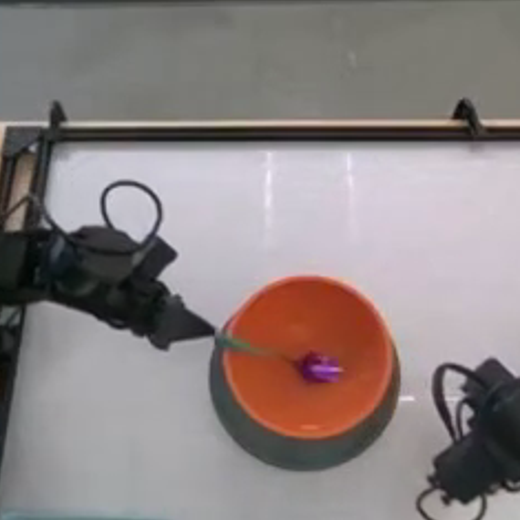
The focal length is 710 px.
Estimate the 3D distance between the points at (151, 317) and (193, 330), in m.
0.082
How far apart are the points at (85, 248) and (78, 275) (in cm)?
3.0
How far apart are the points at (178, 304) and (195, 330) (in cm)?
9.8
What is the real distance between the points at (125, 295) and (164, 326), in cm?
7.5
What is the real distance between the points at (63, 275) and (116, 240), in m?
0.069
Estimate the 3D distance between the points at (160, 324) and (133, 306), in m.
0.064
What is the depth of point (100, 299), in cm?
79.6
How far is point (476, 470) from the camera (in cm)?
68.7
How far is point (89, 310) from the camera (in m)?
0.802
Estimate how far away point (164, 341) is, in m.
0.766
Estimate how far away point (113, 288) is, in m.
0.802
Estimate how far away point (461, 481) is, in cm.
68.8
